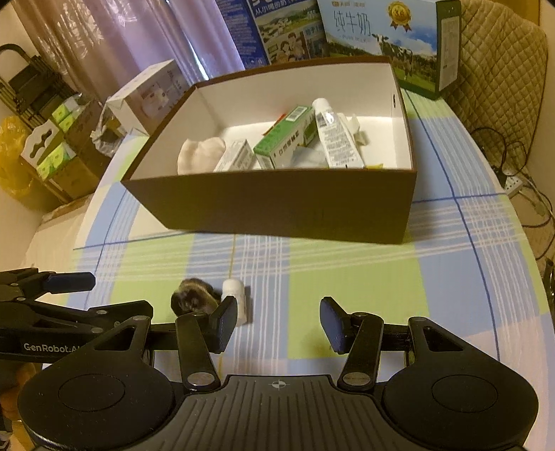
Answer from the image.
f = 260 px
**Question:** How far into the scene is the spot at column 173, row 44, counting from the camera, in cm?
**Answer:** 117.4 centimetres

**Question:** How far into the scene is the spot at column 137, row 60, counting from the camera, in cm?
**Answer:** 123.6 centimetres

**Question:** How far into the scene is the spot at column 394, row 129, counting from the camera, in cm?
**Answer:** 36.5 centimetres

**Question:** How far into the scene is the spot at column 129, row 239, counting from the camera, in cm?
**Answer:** 41.8 centimetres

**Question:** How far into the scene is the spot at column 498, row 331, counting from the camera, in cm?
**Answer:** 18.7 centimetres

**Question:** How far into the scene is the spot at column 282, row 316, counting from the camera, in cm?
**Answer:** 27.4 centimetres

